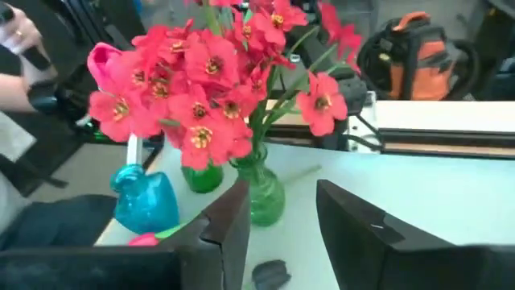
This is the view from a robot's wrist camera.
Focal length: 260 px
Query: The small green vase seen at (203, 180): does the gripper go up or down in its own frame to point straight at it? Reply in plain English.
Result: In the gripper's own frame, the vertical direction toward the small green vase seen at (203, 180) is down.
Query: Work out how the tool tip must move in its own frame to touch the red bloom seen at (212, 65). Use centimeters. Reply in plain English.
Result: Getting the fingertips onto the red bloom seen at (212, 65) requires moving 3.8 centimetres left, 4.6 centimetres up and 6.5 centimetres forward.
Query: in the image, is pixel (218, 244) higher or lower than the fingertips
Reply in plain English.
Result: Pixel (218, 244) is lower in the image.
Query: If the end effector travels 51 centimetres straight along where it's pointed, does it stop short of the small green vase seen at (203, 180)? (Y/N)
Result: N
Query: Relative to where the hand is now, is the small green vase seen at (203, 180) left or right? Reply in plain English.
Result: Relative to the gripper, the small green vase seen at (203, 180) is on the left.
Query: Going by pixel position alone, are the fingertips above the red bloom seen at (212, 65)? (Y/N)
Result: N.
